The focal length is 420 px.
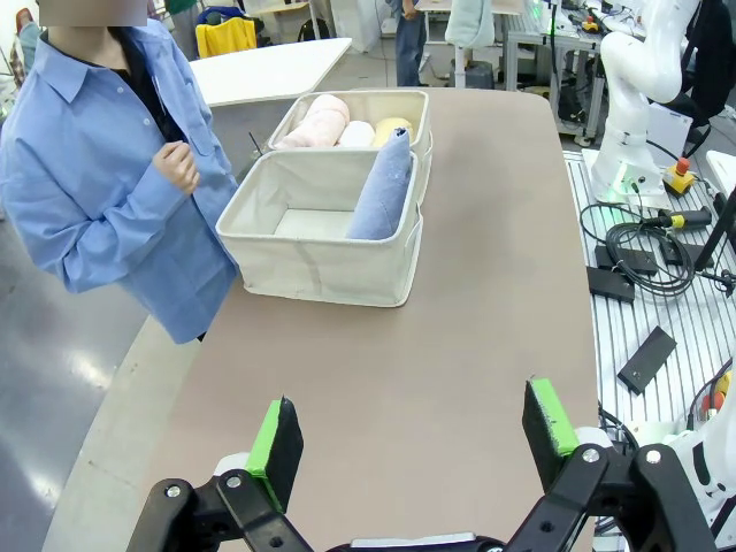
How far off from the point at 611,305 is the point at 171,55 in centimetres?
97.9

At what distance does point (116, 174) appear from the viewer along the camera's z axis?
0.578 meters

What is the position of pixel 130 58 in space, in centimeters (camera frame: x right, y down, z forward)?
(-42.1, -39.8, 58.1)

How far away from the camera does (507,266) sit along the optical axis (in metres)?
0.656

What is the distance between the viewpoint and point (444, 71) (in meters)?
3.195

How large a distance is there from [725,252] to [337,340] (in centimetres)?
97.1

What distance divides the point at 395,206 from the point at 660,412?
0.590 meters

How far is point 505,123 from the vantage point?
940mm

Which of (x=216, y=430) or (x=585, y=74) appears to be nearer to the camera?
(x=216, y=430)

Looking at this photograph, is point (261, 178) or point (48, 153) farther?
point (261, 178)

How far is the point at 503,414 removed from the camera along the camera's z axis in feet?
1.649

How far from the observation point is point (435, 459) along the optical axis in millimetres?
477

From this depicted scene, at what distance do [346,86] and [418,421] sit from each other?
325.9 centimetres

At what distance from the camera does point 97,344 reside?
1781 millimetres

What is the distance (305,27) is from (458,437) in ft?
13.696

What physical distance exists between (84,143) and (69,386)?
1684mm

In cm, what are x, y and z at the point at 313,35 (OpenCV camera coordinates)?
(-54.9, -252.0, 372.2)

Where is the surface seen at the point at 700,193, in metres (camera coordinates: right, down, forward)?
(0.975, -0.256, 0.915)

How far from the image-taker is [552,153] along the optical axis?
845 mm

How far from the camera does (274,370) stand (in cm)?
58.3

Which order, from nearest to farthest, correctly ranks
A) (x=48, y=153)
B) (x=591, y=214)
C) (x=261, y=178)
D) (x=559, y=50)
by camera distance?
(x=48, y=153) < (x=261, y=178) < (x=591, y=214) < (x=559, y=50)

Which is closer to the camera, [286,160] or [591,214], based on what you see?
[286,160]

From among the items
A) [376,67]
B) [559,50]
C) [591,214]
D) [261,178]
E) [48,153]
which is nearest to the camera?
[48,153]
